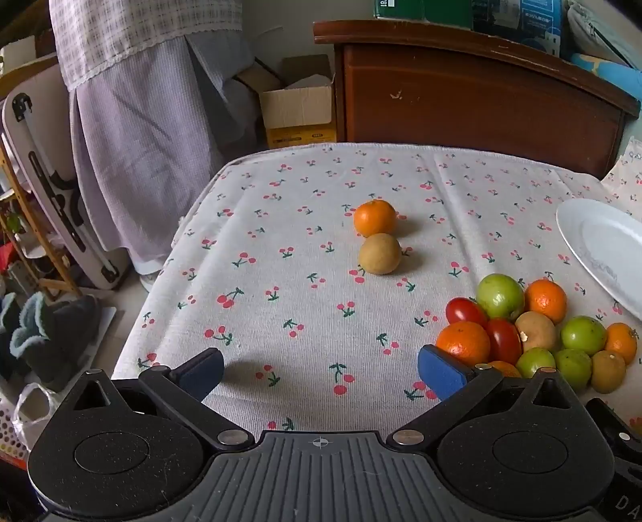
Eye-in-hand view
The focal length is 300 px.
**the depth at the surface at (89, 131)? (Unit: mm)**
The camera is 354 millimeters from the surface at (89, 131).

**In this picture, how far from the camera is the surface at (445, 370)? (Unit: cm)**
It's roughly 11.0 centimeters from the lens.

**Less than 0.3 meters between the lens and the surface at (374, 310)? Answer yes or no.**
yes

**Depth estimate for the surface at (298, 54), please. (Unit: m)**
It's about 0.603 meters away.

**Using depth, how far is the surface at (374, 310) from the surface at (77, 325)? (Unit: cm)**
roughly 68.6 centimeters

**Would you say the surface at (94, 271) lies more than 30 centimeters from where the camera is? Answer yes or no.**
yes

